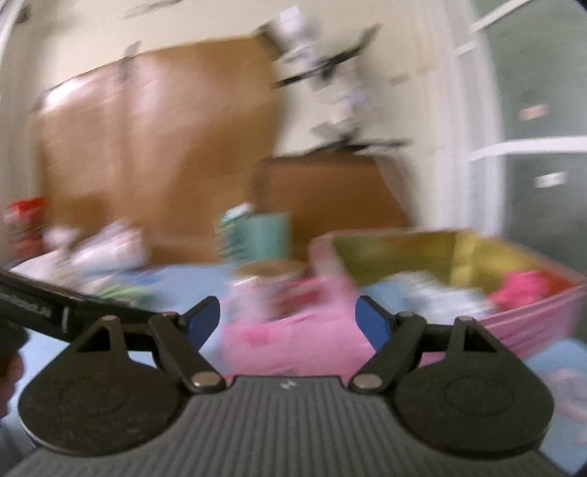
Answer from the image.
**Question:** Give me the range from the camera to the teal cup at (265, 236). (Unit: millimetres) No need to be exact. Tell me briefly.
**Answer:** Looks like 532 mm.

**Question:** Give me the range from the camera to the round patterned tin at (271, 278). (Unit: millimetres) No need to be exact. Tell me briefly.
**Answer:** Looks like 312 mm.

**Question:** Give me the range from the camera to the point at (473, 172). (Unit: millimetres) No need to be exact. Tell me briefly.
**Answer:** Looks like 514 mm.

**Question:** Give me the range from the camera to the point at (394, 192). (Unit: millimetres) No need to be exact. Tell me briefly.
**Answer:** Looks like 580 mm.

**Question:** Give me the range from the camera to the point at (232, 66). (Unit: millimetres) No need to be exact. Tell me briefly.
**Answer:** Looks like 535 mm.

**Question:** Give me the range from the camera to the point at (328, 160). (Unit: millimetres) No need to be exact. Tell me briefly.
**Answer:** Looks like 576 mm.

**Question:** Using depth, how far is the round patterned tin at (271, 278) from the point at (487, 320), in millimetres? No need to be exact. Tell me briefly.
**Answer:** About 229 mm, straight-line.

